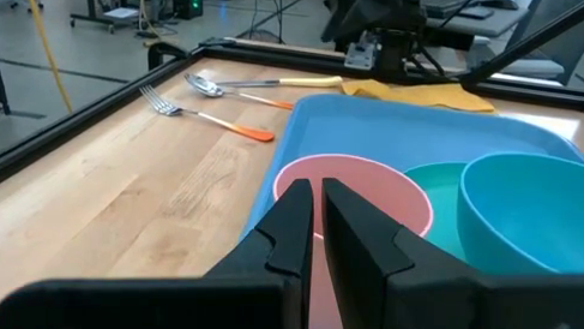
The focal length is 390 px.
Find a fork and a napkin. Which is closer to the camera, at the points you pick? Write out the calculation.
Fork: pixel (162, 106), depth ≈ 53.8 cm
Napkin: pixel (434, 95), depth ≈ 65.6 cm
Comparison: 53.8 < 65.6
Closer to the camera: fork
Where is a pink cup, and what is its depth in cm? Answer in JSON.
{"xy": [367, 177], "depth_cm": 22.2}
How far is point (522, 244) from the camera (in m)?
0.309
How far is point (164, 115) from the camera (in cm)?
51.9
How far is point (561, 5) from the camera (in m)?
1.408
